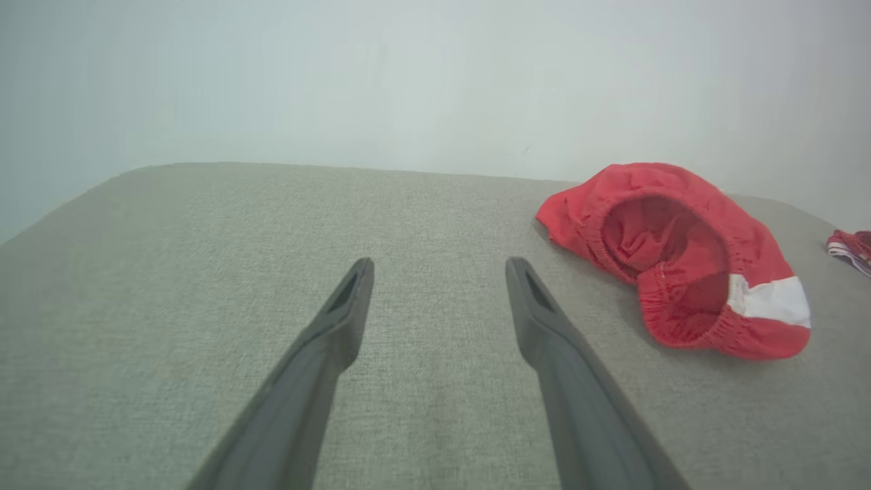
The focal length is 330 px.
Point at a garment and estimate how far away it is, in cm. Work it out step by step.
Position in the image: (680, 258)
Opposite edges: (597, 174), (788, 357)
Size in pixels = sqrt((788 - 597)**2 + (357 - 174)**2) = 265 px
True size ~ 17.9 cm
Depth = focal length * true size / size in pixels = 330 * 17.9 / 265 = 22.3 cm
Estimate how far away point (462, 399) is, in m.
0.183
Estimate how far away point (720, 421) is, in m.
0.189
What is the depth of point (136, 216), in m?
0.296
